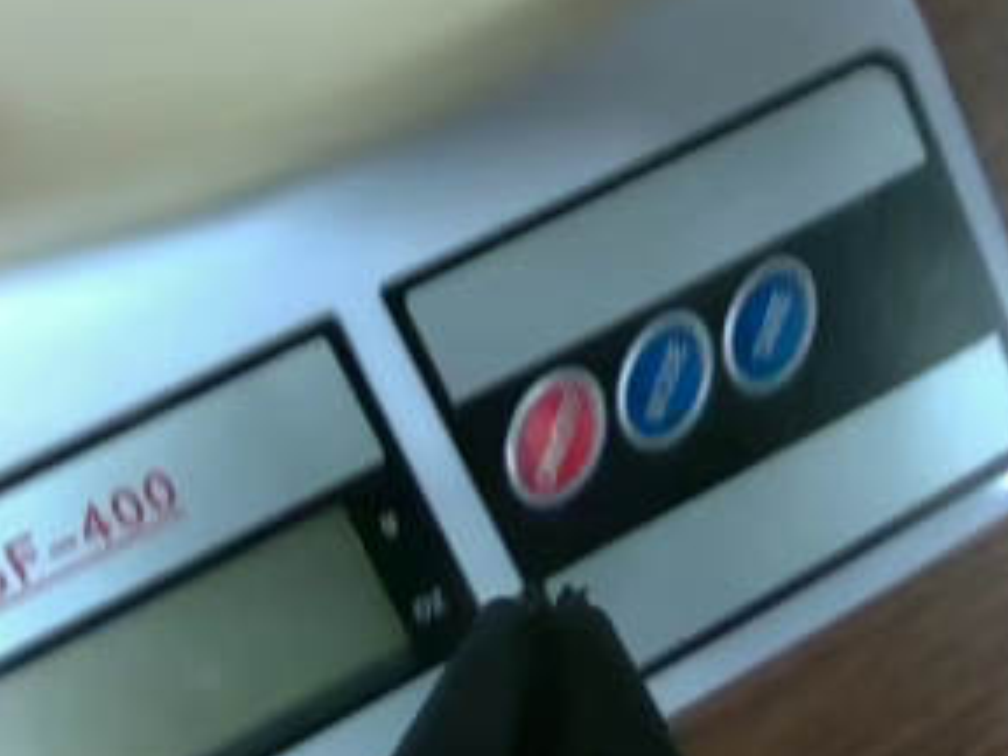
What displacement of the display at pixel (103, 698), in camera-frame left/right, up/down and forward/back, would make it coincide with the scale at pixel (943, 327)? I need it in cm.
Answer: right: 9.6, up: 3.8, forward: 2.0
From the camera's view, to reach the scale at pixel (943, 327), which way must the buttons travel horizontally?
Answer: right
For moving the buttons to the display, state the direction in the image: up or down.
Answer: down
